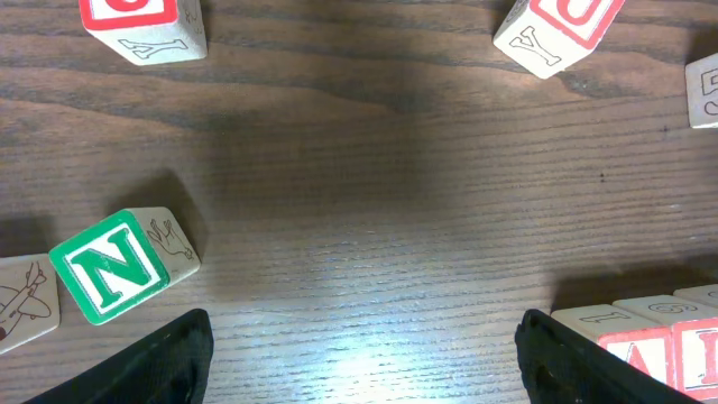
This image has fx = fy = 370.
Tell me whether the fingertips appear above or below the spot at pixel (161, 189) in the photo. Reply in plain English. The fingertips appear below the spot at pixel (161, 189) in the photo.
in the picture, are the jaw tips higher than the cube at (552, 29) No.
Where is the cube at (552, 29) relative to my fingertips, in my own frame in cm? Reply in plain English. 7.1cm to the right, 7.1cm up and 7.6cm forward to get there.
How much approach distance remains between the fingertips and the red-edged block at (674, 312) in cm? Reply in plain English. Something like 4.1cm.
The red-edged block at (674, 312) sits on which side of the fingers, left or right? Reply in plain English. Hmm, right.
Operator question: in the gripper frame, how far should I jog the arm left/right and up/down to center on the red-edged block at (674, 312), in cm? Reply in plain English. Aligning the claw with the red-edged block at (674, 312) in the gripper frame takes 12.8cm to the right and 3.2cm down.
